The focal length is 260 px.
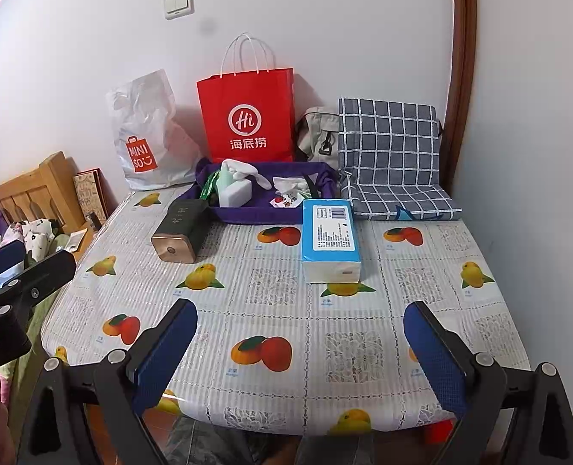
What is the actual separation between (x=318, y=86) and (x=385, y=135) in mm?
247

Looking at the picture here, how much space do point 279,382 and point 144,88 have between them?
0.644 meters

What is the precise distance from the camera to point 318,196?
1.805 ft

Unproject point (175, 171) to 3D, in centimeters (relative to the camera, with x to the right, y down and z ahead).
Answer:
(-30.0, -16.2, 64.9)

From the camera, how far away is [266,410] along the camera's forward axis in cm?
26.9

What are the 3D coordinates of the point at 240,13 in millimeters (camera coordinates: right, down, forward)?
(-135, -584, 516)

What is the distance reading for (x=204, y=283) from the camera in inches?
16.90

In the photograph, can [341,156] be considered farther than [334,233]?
Yes

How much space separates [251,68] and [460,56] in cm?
60.4

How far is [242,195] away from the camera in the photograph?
22.58 inches

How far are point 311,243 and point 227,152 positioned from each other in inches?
15.91

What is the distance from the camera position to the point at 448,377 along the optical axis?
0.211 ft

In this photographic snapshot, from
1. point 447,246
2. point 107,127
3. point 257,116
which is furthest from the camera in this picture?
point 107,127

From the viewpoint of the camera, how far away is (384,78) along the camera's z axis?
2.012 feet

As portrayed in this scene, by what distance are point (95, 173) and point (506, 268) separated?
138.7 cm

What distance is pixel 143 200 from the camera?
65.1cm

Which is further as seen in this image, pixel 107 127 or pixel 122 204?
pixel 107 127

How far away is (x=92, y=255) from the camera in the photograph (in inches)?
19.37

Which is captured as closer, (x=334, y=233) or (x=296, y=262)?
(x=334, y=233)

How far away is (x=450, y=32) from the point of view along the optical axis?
479 millimetres

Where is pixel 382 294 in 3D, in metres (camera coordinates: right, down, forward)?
(0.150, 0.099, 0.388)

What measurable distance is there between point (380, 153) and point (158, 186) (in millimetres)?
595

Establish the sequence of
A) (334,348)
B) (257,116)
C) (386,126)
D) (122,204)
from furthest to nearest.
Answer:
(122,204) → (257,116) → (386,126) → (334,348)
